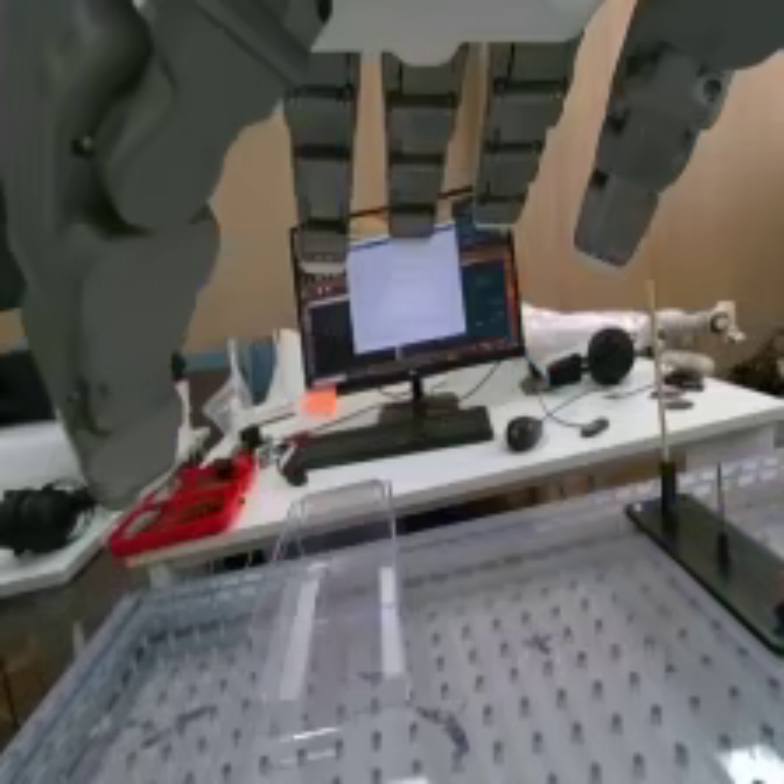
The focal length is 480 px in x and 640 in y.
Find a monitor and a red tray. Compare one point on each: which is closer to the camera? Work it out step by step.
Monitor: at (446, 299), depth ≈ 114.3 cm
Red tray: at (204, 502), depth ≈ 88.2 cm
Depths: 88.2 < 114.3
Answer: red tray
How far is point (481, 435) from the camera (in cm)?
96.0
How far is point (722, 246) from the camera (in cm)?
276.9
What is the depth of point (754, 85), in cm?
266.5
